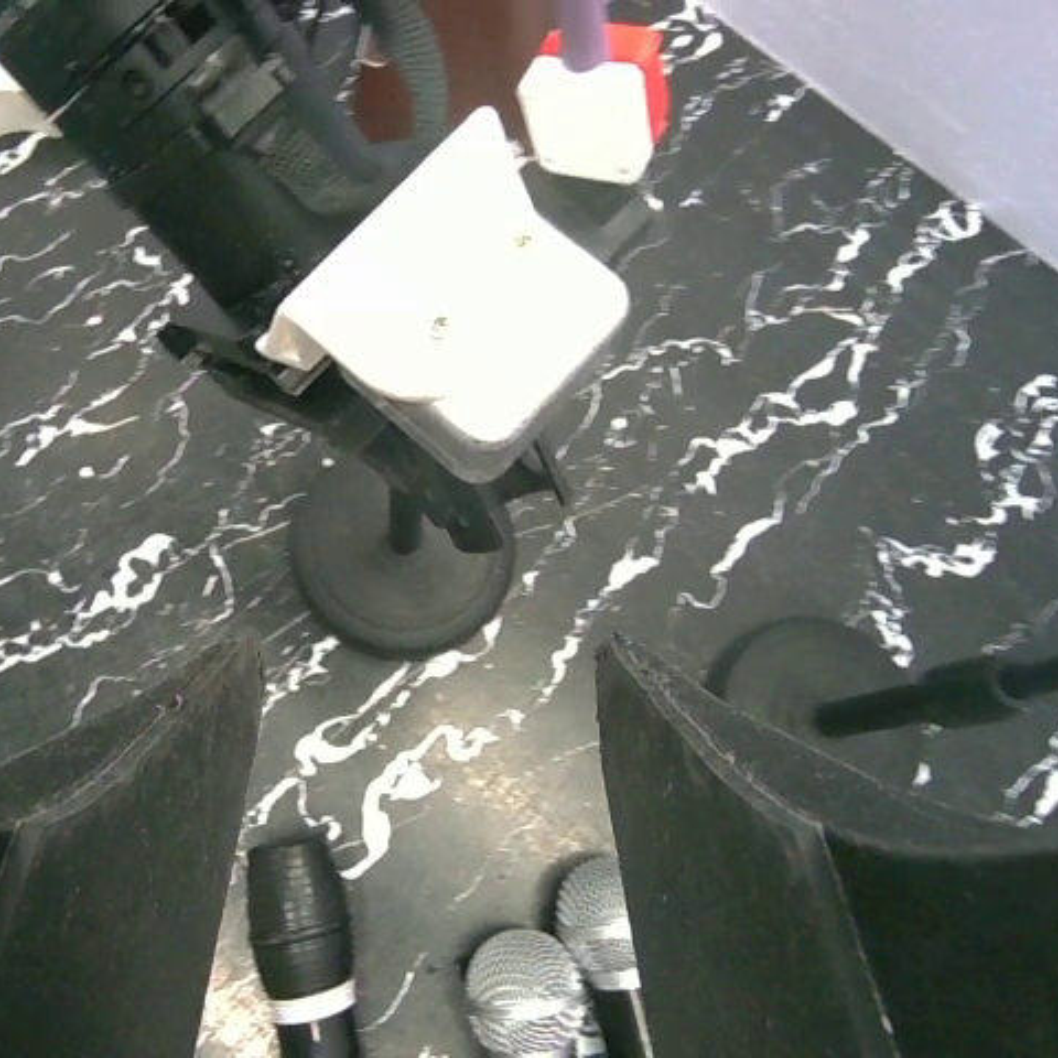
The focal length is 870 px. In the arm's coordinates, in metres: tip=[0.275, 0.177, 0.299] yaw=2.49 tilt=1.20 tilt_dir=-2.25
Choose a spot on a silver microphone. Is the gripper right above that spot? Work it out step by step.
Silver microphone: at (525, 979)
Where the gripper would land: (393, 774)
Error right in the picture ≈ 0.055 m
Error up in the picture ≈ -0.085 m
Picture right, in the arm's axes = (cos(yaw), sin(yaw)) = (cos(2.49), sin(2.49)) = (-0.795, 0.606)
Picture up, in the arm's axes = (-sin(yaw), cos(yaw)) = (-0.606, -0.795)
Move = error right × picture right + error up × picture up = 0.055 × (-0.795, 0.606) + (-0.085) × (-0.606, -0.795) = (0.008, 0.101) m
New position = tip + move = (0.275, 0.177) + (0.008, 0.101) = (0.283, 0.278) m
Length of the move = √(0.008² + 0.101²) = 0.101 m
Lined up (within 0.02 m)? 0.101 ≥ 0.02, so no
